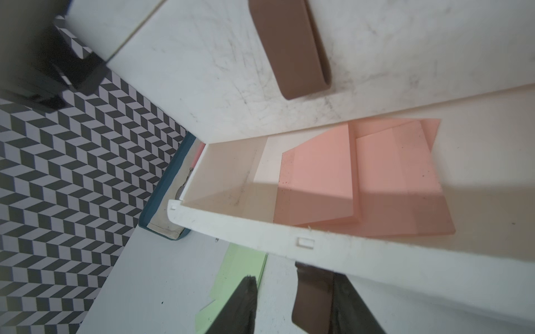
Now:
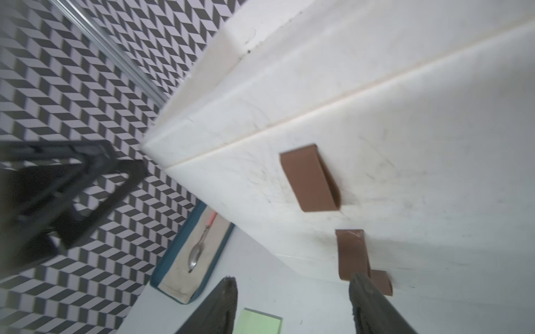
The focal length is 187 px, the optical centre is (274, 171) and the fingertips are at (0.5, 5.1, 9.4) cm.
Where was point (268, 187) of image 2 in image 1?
[240, 75]
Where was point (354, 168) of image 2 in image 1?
[349, 16]
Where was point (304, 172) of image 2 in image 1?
[287, 34]
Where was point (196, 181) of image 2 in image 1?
[153, 80]
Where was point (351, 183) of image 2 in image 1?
[345, 47]
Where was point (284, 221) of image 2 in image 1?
[266, 132]
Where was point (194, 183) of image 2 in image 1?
[151, 84]
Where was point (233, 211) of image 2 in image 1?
[206, 125]
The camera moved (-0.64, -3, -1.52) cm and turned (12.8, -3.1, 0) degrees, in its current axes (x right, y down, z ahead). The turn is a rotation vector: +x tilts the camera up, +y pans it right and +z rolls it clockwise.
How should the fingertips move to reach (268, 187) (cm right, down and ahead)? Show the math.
Match in image 1: (240, 75)
Lens distortion: small, but non-square pixels can throw off triangulation
Depth ≈ 11.5 cm
Right of the camera = (x - centre x) * depth / focal length = (268 - 274) * 11.5 / 187 = -0.4 cm
Down from the camera = (y - centre y) * depth / focal length = (187 - 171) * 11.5 / 187 = 1.0 cm
Offset = (right, down, depth) - fingertips = (-0.4, 1.0, 11.5) - (0.5, 5.1, 9.4) = (-0.9, -4.1, 2.1) cm
Between the fingers? no
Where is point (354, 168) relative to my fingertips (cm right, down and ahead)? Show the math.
Match in image 1: (349, 16)
Lens distortion: small
With the camera's turn undone = (349, 16) rotated by (-12.8, 3.1, 0) degrees = (350, 74)
Parallax in y = 74 - 168 = -94 px
Pixels from centre = 74 - 171 = -97 px
Depth = (focal length * move down - pixels from centre * move ahead) / parallax = (187 * (-3) - (-97) * (-1.52)) / (-94) = (-561 - 147.44) / (-94) = -708.44 / (-94) = 7.5 cm
Right of the camera = (x - centre x) * depth / focal length = (354 - 274) * 7.5 / 187 = 3.2 cm
Down from the camera = (y - centre y) * depth / focal length = (168 - 171) * 7.5 / 187 = -0.1 cm
Offset = (right, down, depth) - fingertips = (3.2, -0.1, 7.5) - (0.5, 5.1, 9.4) = (2.7, -5.2, -1.9) cm
Between the fingers? no
